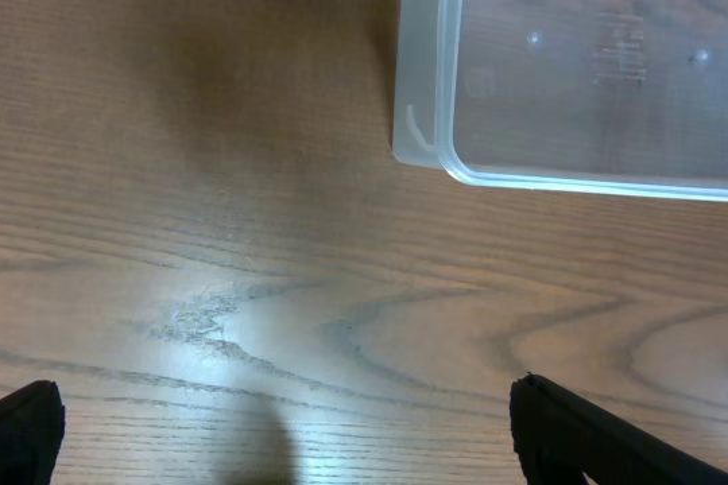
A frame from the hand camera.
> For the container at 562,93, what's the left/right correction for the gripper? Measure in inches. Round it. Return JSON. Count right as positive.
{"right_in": 7}
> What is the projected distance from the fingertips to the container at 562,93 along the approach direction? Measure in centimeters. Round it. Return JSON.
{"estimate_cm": 22}
